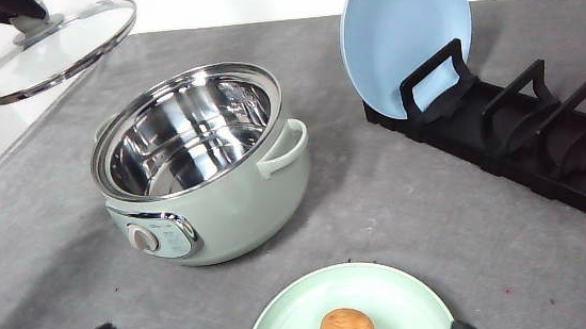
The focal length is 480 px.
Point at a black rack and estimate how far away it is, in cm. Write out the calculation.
Pixel: (534, 141)
Opposite edges: (486, 171), (534, 61)
Apparent span = √((534 - 486)² + (171 - 61)²) = 120 px
Actual span ≈ 12.7 cm
Distance from the camera = focal length · actual span / apparent span = 480 · 12.7 / 120 = 50.8 cm
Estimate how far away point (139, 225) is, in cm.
51.6
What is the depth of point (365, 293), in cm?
49.1
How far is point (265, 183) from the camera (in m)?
0.509
